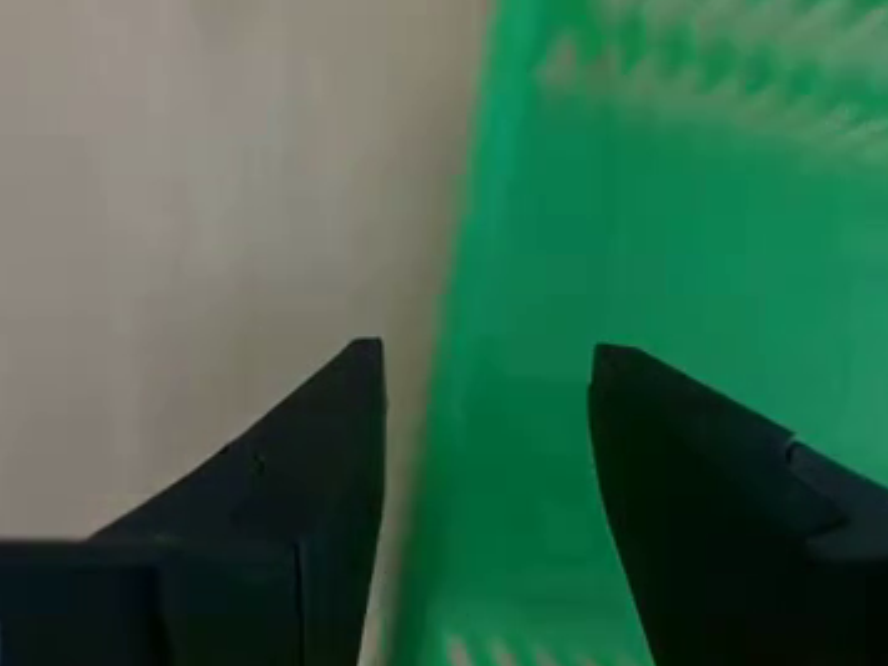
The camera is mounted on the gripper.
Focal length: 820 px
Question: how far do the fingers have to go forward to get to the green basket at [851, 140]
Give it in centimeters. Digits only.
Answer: 6.6

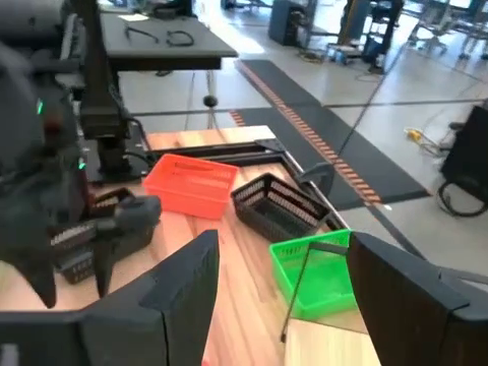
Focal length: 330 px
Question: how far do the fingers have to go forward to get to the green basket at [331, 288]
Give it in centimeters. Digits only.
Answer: 32.6

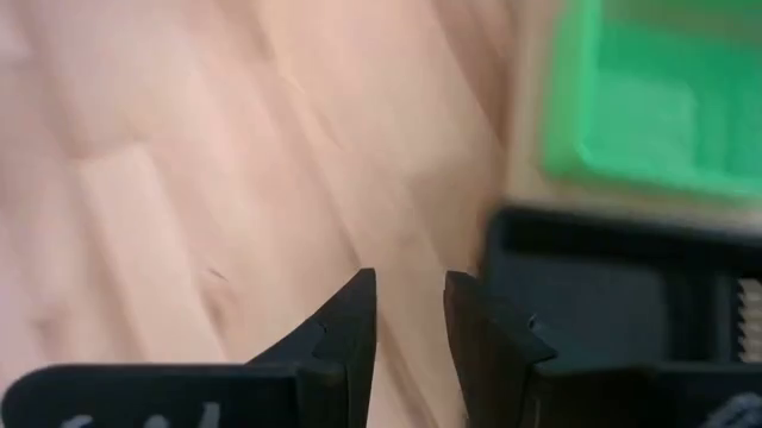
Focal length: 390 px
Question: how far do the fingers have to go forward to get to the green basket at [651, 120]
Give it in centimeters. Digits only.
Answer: 15.1

